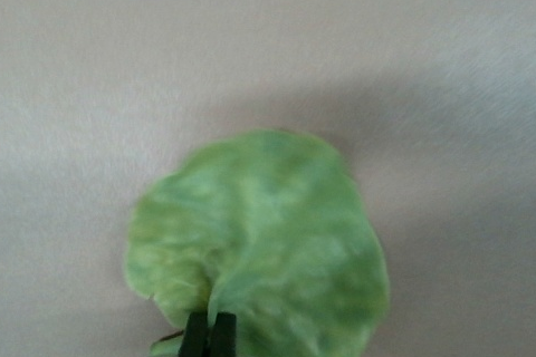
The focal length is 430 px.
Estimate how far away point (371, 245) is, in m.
0.154
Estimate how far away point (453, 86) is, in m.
0.156
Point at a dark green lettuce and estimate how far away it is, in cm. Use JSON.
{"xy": [269, 252], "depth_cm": 15.3}
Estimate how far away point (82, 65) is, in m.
0.163
